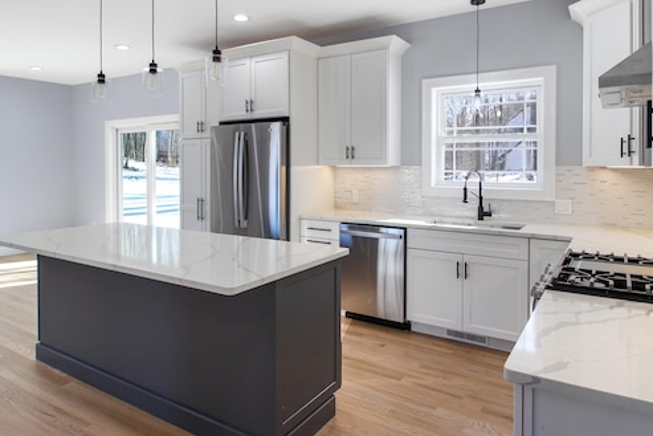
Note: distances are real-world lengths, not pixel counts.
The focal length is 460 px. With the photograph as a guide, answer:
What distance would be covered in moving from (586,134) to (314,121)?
2210 mm

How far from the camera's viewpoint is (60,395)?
269 cm

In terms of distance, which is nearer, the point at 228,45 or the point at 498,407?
the point at 498,407

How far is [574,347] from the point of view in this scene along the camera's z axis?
3.77 ft

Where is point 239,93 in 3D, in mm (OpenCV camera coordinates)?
(-837, -1190, 4344)

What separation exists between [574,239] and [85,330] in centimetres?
305

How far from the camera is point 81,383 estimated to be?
2.84 metres

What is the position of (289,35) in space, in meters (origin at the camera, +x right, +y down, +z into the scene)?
(-0.37, -1.80, 4.46)

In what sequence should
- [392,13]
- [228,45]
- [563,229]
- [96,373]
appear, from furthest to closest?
[228,45] → [392,13] → [563,229] → [96,373]

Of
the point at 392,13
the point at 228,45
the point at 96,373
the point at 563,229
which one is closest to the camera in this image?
the point at 96,373

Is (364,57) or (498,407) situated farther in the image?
(364,57)

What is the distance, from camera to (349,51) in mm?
4087

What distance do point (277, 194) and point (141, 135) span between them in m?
3.66

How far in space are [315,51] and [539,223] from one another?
95.8 inches

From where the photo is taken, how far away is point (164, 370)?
96.2 inches

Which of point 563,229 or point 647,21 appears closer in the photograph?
point 647,21

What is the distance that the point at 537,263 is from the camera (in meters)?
3.15

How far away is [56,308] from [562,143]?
382 cm

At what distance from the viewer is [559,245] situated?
306 centimetres

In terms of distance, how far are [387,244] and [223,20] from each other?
8.00 ft

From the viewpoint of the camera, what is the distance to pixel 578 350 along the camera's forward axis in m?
1.13

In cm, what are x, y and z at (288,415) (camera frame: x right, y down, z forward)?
(-18, 91, 216)

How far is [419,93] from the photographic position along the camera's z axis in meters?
4.11
